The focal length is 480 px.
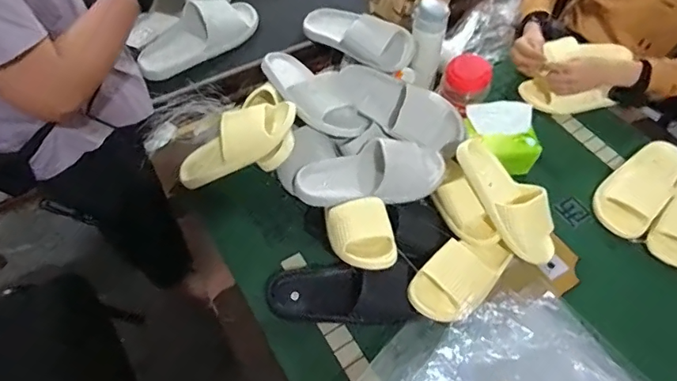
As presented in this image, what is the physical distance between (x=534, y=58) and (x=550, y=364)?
2.016ft

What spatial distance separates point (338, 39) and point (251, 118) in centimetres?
24.4

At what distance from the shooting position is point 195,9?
95.5cm

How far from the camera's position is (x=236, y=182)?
91.7 cm

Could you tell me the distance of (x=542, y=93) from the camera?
39.44 inches

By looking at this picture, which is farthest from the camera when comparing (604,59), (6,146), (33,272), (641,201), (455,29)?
(33,272)

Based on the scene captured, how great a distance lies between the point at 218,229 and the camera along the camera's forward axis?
887 mm

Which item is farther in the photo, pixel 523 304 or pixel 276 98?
pixel 276 98

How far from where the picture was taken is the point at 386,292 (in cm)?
77.3

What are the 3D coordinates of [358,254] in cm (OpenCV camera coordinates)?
(3.1, 10.0, 75.3)

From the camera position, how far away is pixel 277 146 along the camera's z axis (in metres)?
0.844

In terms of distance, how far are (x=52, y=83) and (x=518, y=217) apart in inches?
28.27

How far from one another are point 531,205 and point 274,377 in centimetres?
49.7

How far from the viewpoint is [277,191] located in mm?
900

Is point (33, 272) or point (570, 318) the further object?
point (33, 272)

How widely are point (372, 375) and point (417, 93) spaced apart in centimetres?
49.9

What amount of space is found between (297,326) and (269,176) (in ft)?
0.949

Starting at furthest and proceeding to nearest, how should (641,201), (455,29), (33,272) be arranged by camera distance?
(33,272) > (455,29) > (641,201)

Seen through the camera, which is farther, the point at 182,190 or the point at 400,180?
the point at 182,190

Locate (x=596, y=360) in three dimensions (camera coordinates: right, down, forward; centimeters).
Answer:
(38.4, 25.2, 71.8)

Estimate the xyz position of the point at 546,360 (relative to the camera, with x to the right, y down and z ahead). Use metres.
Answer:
(0.312, 0.256, 0.725)

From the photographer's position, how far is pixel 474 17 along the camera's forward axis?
1.079m

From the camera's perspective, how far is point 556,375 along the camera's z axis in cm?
71.2
